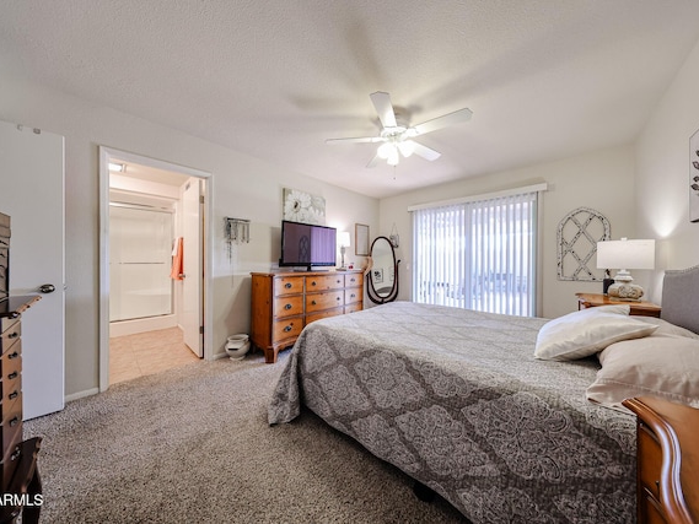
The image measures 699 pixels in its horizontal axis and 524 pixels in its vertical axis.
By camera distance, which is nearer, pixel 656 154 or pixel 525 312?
pixel 656 154

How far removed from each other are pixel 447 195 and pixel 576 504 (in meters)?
3.90

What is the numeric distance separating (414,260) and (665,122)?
3.08 metres

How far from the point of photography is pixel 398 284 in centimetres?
484

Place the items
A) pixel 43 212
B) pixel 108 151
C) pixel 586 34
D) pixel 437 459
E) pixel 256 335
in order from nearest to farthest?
1. pixel 437 459
2. pixel 586 34
3. pixel 43 212
4. pixel 108 151
5. pixel 256 335

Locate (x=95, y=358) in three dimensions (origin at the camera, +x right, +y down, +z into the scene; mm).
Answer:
(-2148, 820, 2153)

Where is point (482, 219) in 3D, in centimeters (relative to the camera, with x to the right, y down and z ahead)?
(195, -63, 379)

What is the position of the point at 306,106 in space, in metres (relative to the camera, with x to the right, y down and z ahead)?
(-0.36, -1.29, 2.12)

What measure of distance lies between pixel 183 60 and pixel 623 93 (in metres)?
3.17

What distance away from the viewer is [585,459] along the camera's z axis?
81cm

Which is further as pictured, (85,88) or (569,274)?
(569,274)

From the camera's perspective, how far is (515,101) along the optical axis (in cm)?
204

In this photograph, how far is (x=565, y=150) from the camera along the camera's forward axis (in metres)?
2.94

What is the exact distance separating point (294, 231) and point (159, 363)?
2.14 meters

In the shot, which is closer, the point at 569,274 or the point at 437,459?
the point at 437,459

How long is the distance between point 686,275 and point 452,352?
153 centimetres

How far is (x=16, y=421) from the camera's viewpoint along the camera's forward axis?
3.10 feet

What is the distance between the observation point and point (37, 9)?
134 centimetres

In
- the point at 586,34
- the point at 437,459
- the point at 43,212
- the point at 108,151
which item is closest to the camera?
the point at 437,459

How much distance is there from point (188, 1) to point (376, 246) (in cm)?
399

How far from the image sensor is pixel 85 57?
1.65 m

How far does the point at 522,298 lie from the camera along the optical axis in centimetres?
348

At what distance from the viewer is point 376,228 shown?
16.7 feet
